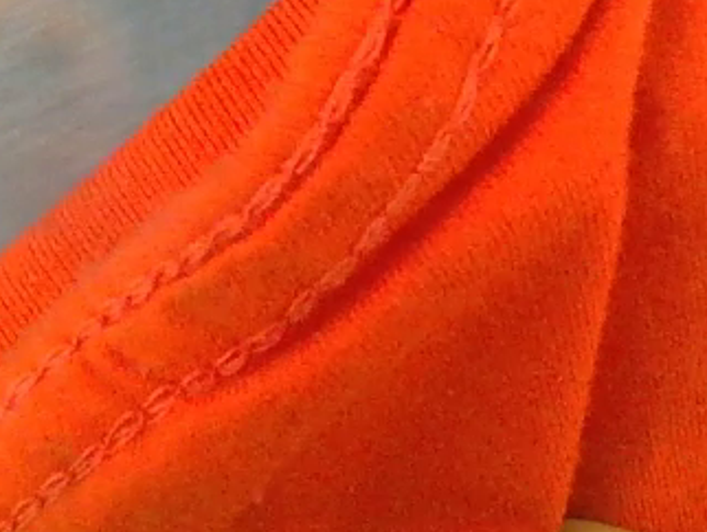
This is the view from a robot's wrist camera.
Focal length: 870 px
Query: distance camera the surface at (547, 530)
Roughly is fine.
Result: 84 millimeters
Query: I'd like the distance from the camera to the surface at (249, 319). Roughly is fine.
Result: 79 millimeters
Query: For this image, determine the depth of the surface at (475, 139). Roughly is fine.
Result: 77 millimeters
